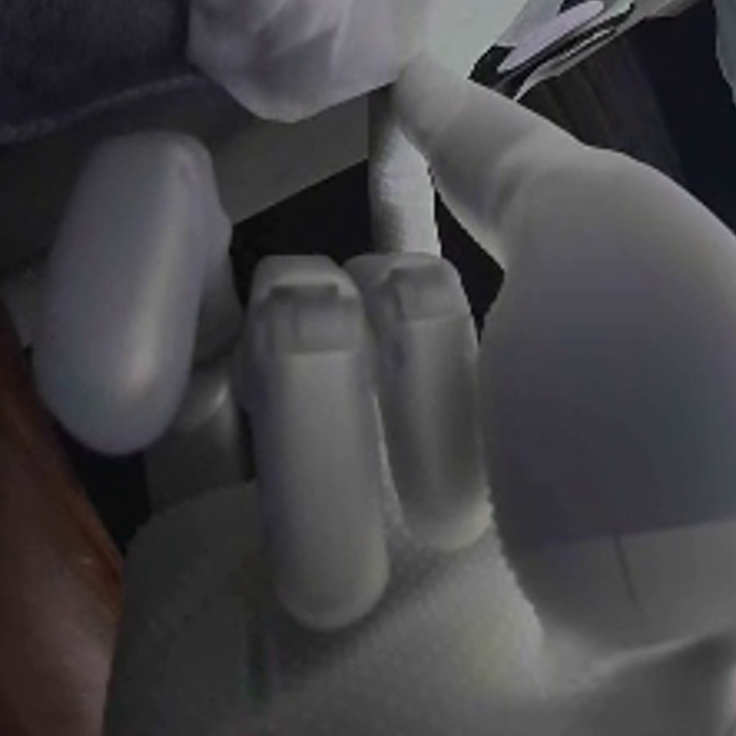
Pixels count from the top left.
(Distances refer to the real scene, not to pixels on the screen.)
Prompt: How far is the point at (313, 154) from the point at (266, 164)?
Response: approx 1.5 inches

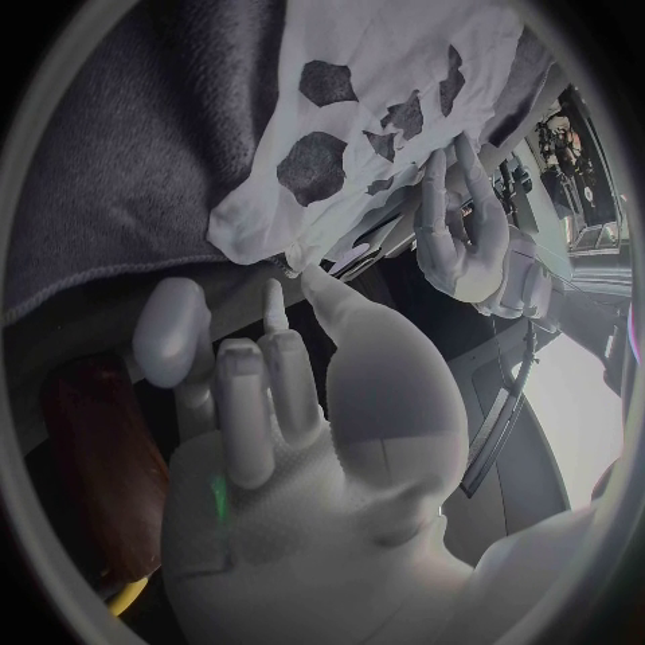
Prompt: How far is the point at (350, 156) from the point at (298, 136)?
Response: approx 1.6 inches

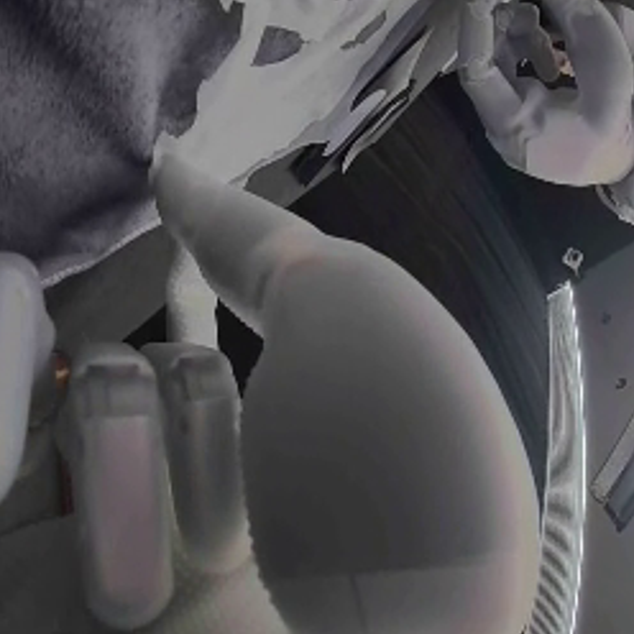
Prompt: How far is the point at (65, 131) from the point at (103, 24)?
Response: approx 1.1 inches

